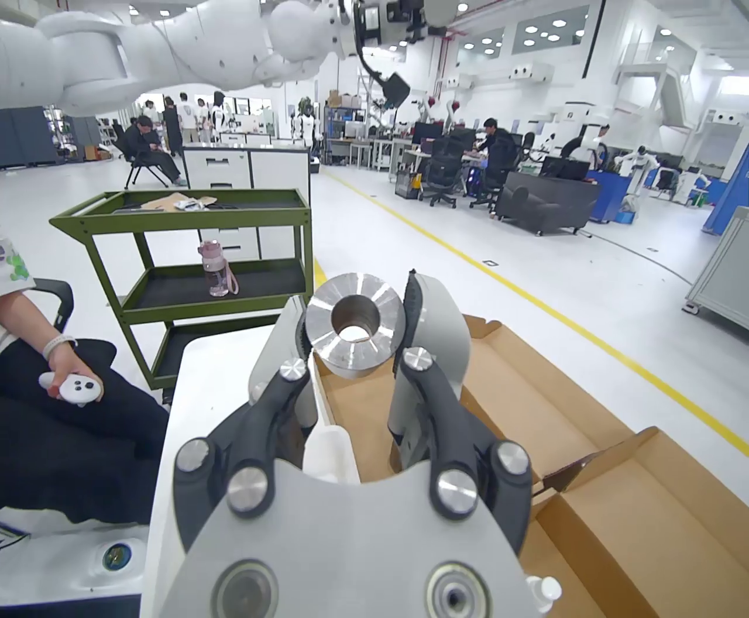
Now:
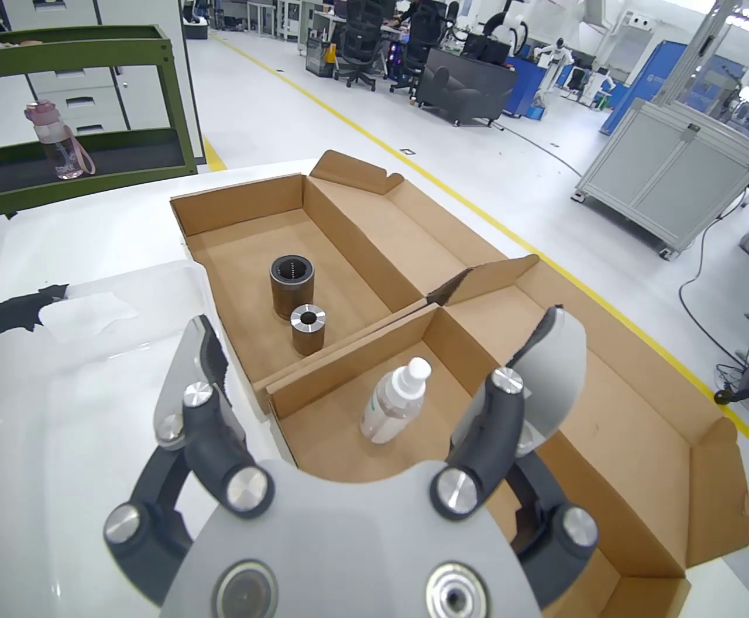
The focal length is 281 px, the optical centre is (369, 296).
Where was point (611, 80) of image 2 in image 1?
[704, 177]
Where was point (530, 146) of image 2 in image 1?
[624, 252]
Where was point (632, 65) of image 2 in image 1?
[725, 159]
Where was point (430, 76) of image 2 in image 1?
[510, 195]
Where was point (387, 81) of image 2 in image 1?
[466, 198]
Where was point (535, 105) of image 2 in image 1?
[623, 210]
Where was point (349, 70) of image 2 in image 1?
[432, 193]
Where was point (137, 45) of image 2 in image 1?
[287, 213]
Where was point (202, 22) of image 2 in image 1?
[316, 161]
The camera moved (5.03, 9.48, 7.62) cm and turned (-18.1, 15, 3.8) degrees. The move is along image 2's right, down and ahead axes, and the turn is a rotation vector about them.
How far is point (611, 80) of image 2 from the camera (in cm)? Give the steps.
In image 1: (704, 177)
Lens distortion: too large to triangulate
Depth ~ 481.5 cm
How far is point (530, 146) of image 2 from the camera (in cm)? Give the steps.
In image 1: (624, 252)
Lens distortion: too large to triangulate
Depth ~ 305.5 cm
